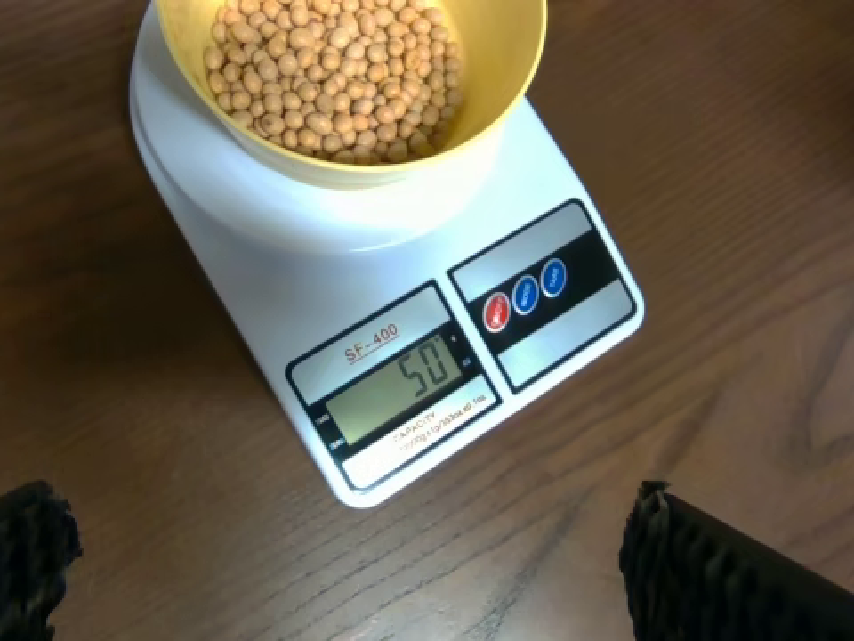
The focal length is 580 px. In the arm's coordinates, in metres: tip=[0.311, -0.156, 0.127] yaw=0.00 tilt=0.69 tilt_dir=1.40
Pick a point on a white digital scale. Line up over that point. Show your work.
White digital scale: at (417, 321)
Going straight down, the gripper lands at: (302, 482)
Error right in the image ≈ 0.041 m
Error up in the image ≈ 0.060 m
Image right, in the arm's axes = (cos(yaw), sin(yaw)) = (cos(0.00), sin(0.00)) = (1.000, 0.000)
Image up, in the arm's axes = (-sin(yaw), cos(yaw)) = (0.000, 1.000)
Move = error right × image right + error up × image up = 0.041 × (1.000, 0.000) + 0.060 × (0.000, 1.000) = (0.041, 0.060) m
New position = tip + move = (0.311, -0.156) + (0.041, 0.060) = (0.352, -0.096) m
Distance to move = √(0.041² + 0.060²) = 0.073 m
Lined up before the move (within 0.02 m)? 0.073 ≥ 0.02, so no
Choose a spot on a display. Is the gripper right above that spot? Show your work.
Display: at (410, 380)
Going straight down, the gripper lands at: (302, 482)
Error right in the image ≈ 0.038 m
Error up in the image ≈ 0.038 m
Image right, in the arm's axes = (cos(yaw), sin(yaw)) = (cos(0.00), sin(0.00)) = (1.000, 0.000)
Image up, in the arm's axes = (-sin(yaw), cos(yaw)) = (0.000, 1.000)
Move = error right × image right + error up × image up = 0.038 × (1.000, 0.000) + 0.038 × (0.000, 1.000) = (0.038, 0.038) m
New position = tip + move = (0.311, -0.156) + (0.038, 0.038) = (0.349, -0.118) m
Distance to move = √(0.038² + 0.038²) = 0.054 m
Lined up (within 0.02 m)? 0.054 ≥ 0.02, so no
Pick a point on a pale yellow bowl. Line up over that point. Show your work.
Pale yellow bowl: at (497, 47)
Going straight down, the gripper lands at: (302, 482)
Error right in the image ≈ 0.059 m
Error up in the image ≈ 0.148 m
Image right, in the arm's axes = (cos(yaw), sin(yaw)) = (cos(0.00), sin(0.00)) = (1.000, 0.000)
Image up, in the arm's axes = (-sin(yaw), cos(yaw)) = (0.000, 1.000)
Move = error right × image right + error up × image up = 0.059 × (1.000, 0.000) + 0.148 × (0.000, 1.000) = (0.059, 0.148) m
New position = tip + move = (0.311, -0.156) + (0.059, 0.148) = (0.370, -0.008) m
Distance to move = √(0.059² + 0.148²) = 0.159 m
Lined up before the move (within 0.02 m)? 0.159 ≥ 0.02, so no
